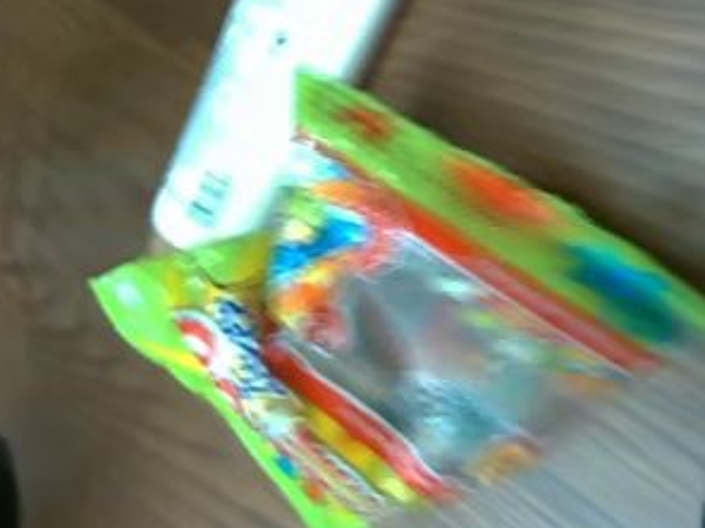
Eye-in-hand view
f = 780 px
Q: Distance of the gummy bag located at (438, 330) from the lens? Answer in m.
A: Approximately 0.228 meters.
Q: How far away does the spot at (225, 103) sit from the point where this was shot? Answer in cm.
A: Its depth is about 27.2 centimeters.
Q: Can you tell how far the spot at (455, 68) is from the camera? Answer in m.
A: I'd estimate 0.258 meters.
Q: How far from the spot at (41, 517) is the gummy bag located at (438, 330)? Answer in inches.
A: approx 13.3 inches
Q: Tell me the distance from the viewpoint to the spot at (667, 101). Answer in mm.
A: Somewhere near 219 millimeters.
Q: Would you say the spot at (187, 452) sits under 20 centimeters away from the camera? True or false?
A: false
